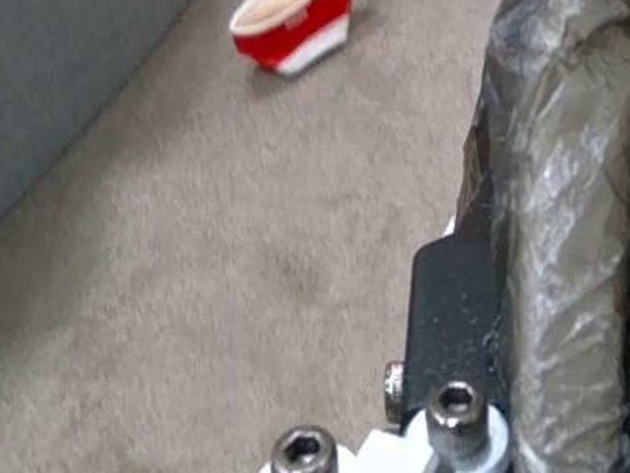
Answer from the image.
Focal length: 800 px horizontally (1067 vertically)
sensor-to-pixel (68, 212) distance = 786mm.
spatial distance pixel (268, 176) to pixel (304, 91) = 95mm.
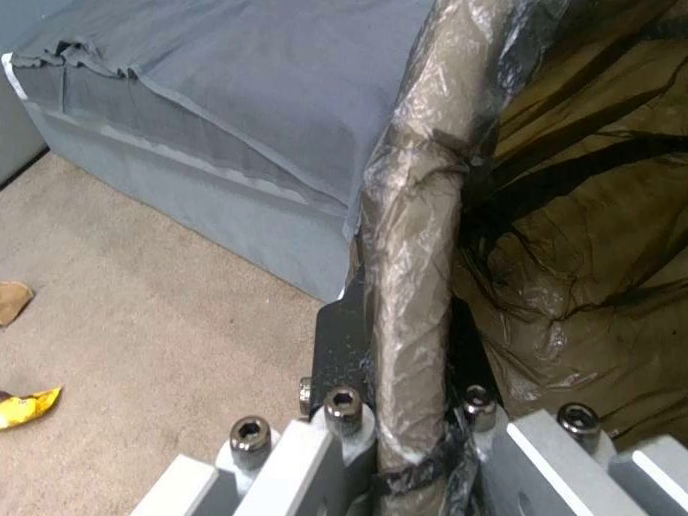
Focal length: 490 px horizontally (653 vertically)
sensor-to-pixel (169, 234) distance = 942mm.
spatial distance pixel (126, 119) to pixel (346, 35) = 415mm.
